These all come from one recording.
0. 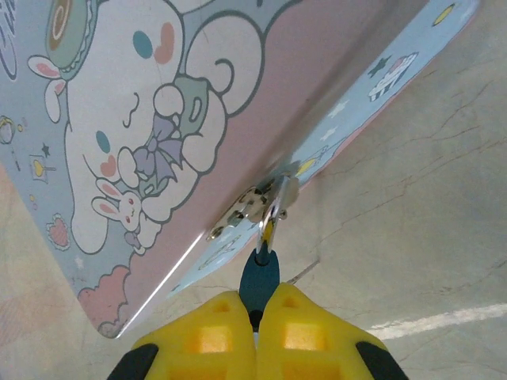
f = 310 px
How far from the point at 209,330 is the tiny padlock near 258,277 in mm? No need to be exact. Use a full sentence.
The distance from the tiny padlock near 258,277 to the point at 209,330 is 26 millimetres.
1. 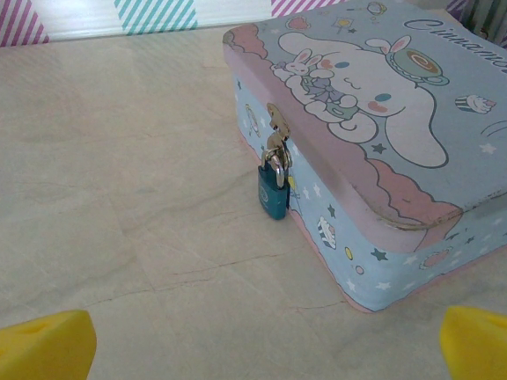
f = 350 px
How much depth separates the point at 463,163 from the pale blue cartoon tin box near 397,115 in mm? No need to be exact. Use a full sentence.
The difference in camera distance, the pale blue cartoon tin box near 397,115 minus the point at 463,163, is 21 millimetres.
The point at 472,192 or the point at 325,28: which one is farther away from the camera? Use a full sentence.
When the point at 472,192 and the point at 325,28 are compared by camera distance, the farther is the point at 325,28.
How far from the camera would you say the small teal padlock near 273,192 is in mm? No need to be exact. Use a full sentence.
The estimated depth of the small teal padlock near 273,192 from the camera is 192 millimetres.
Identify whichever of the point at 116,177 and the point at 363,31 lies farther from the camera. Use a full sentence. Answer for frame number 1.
Looking at the point at 116,177 and the point at 363,31, the one further back is the point at 116,177.
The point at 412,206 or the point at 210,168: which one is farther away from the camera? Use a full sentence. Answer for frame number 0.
Ranking the point at 412,206 and the point at 210,168 by depth, the farther comes out as the point at 412,206.
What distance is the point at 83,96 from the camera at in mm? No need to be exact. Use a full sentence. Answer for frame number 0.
The range from the camera to the point at 83,96 is 98 millimetres.
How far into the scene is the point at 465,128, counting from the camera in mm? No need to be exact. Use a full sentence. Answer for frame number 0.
The point at 465,128 appears at a camera distance of 105 millimetres.
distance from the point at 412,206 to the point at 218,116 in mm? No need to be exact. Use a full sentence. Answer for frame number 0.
The direct distance between the point at 412,206 and the point at 218,116 works out to 87 millimetres.
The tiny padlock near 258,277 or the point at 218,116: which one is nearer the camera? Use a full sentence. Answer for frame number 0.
Looking at the tiny padlock near 258,277 and the point at 218,116, what sits nearer the lens is the point at 218,116.
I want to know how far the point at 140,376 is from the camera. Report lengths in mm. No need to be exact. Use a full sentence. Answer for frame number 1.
From the lens, the point at 140,376 is about 156 millimetres away.
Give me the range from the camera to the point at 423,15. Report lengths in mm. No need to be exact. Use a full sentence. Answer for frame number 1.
The depth of the point at 423,15 is 218 millimetres.
